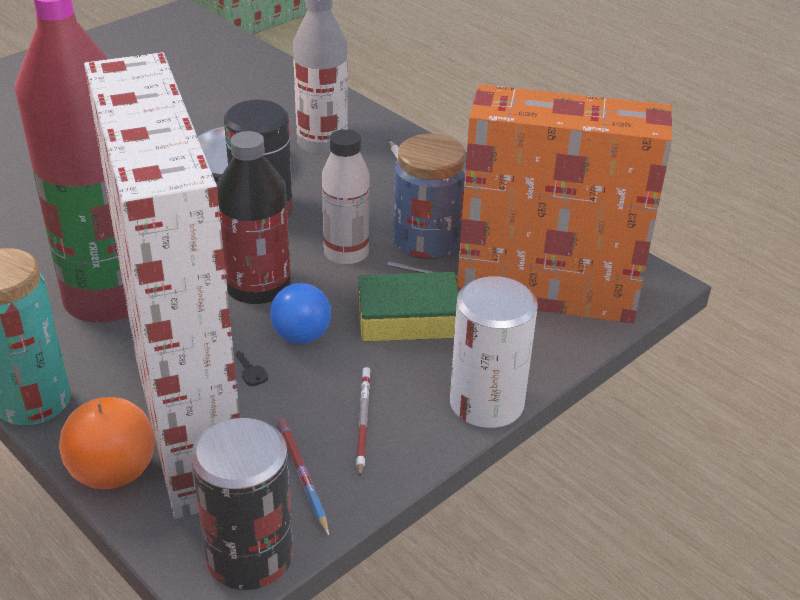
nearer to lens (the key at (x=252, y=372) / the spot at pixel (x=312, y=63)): The key at (x=252, y=372).
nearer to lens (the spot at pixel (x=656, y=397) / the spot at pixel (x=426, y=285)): The spot at pixel (x=426, y=285).
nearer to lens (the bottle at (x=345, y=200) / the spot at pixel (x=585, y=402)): The bottle at (x=345, y=200).
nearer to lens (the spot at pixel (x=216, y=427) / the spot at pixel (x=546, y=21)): The spot at pixel (x=216, y=427).
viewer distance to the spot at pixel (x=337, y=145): 104.4 cm.
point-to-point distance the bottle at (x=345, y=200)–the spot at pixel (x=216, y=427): 36.4 cm.
